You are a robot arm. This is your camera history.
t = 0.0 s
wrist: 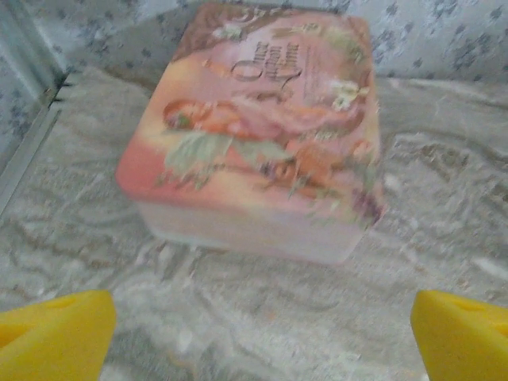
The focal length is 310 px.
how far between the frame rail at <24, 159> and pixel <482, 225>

460 mm

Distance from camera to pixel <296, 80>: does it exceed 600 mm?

no

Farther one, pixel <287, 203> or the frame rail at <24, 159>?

the frame rail at <24, 159>

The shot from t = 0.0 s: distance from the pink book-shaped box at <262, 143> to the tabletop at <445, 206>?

198 mm

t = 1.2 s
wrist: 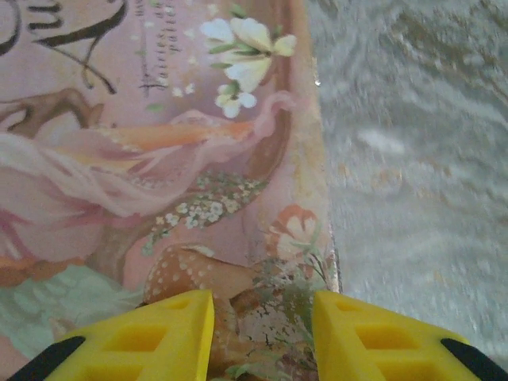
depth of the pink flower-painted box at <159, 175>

95 mm

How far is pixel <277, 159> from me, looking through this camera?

100 mm

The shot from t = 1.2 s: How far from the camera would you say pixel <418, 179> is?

202 mm

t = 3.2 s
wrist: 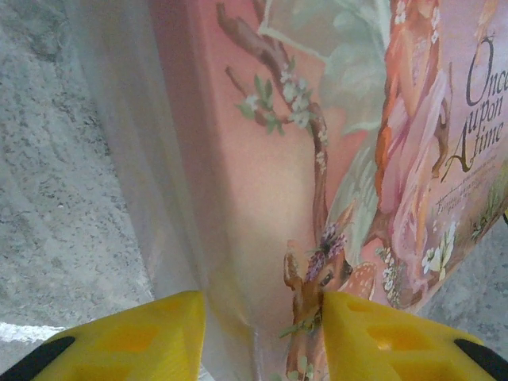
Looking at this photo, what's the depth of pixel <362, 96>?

86 mm

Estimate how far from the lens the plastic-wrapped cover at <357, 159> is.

91 mm

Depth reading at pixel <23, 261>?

112 mm

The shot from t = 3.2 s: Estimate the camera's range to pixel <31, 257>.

114 mm

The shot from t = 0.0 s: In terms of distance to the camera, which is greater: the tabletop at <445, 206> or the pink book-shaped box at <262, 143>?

the tabletop

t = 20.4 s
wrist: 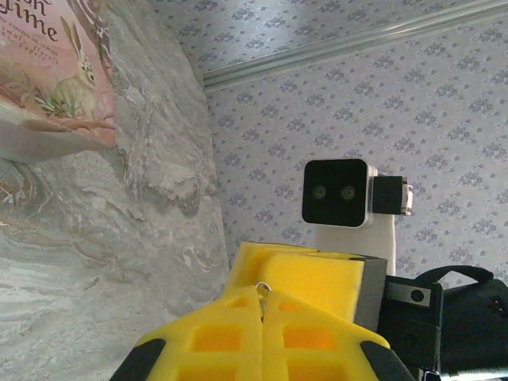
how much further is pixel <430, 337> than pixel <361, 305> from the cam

28 mm

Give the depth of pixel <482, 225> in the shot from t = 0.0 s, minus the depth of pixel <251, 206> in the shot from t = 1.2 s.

190 mm

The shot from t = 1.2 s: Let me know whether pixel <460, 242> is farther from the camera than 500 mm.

no

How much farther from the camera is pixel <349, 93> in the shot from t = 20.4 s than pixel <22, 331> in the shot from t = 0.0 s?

766 mm

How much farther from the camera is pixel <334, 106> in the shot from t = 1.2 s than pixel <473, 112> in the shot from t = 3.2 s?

66 mm

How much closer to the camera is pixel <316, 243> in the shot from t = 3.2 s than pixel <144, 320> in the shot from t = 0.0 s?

150 mm

